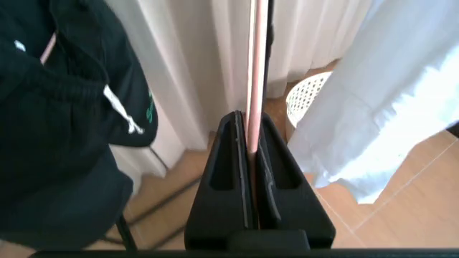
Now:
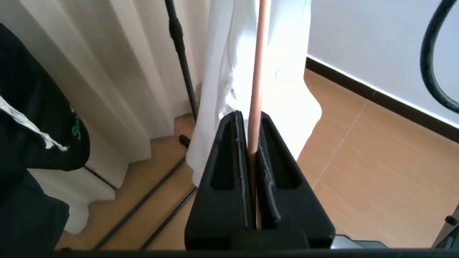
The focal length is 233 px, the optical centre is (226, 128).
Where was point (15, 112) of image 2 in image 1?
[113, 97]
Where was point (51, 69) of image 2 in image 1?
[142, 52]
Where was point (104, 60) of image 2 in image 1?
[187, 49]
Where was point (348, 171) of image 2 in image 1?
[413, 216]
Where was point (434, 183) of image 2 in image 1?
out of view
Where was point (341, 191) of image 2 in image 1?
[400, 236]
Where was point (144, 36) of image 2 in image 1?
[228, 31]
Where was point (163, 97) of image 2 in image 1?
[230, 92]
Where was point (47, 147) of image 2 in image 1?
[128, 128]
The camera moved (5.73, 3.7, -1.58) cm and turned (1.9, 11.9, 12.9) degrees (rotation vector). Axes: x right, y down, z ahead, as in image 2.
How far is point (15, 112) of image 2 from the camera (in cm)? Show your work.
Same point in image 1: (113, 97)
Lens distortion: small
With the camera's turn undone = (113, 97) rotated by (-1.9, -11.9, -12.9) degrees = (42, 136)
Parallax in x = 42 - 15 = 27 px
Pixels from centre = 42 - 226 = -184 px
Depth = (focal length * move right - pixels from centre * move ahead) / parallax = (233 * 5.73 - (-184) * (-1.58)) / 27 = (1335.09 - 290.72) / 27 = 1044.37 / 27 = 38.7 cm
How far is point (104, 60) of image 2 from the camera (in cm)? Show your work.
Same point in image 1: (187, 49)
Lens distortion: small
With the camera's turn undone = (187, 49) rotated by (-1.9, -11.9, -12.9) degrees = (119, 69)
Parallax in x = 119 - 104 = 15 px
Pixels from centre = 119 - 226 = -107 px
Depth = (focal length * move right - pixels from centre * move ahead) / parallax = (233 * 5.73 - (-107) * (-1.58)) / 15 = (1335.09 - 169.06) / 15 = 1166.03 / 15 = 77.7 cm
